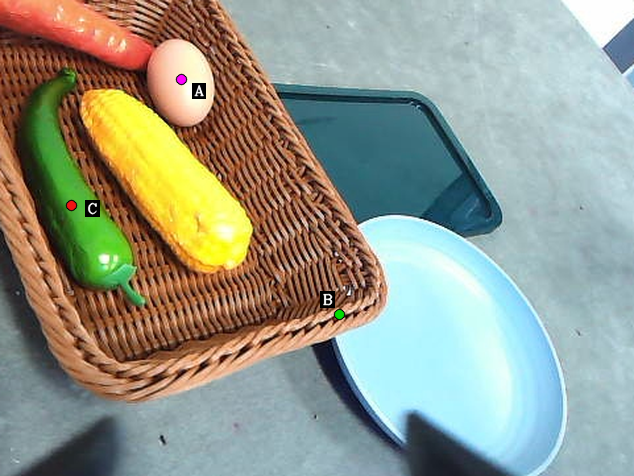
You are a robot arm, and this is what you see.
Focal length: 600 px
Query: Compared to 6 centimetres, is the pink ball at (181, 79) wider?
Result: No.
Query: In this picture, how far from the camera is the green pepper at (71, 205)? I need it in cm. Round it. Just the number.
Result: 30
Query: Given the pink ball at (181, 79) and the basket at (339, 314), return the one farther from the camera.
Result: pink ball
